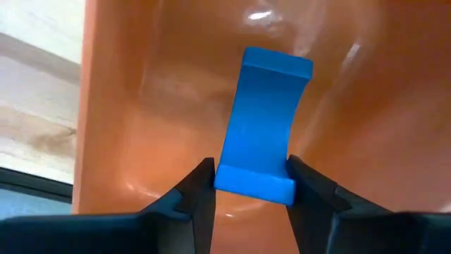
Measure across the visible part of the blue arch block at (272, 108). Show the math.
Real size: about 6.3 cm
Edge pixels: (252, 196), (285, 54)
Apparent size = sqrt((285 - 252)^2 + (196 - 54)^2) = 146 px
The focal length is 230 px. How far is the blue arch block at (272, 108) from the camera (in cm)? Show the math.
Distance = focal length * real size / apparent size = 230 * 6.3 / 146 = 9.9 cm
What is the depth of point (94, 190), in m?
0.120
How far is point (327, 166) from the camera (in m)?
0.144
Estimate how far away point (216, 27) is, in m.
0.115
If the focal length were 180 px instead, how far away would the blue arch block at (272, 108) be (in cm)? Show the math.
Distance = focal length * real size / apparent size = 180 * 6.3 / 146 = 7.8 cm
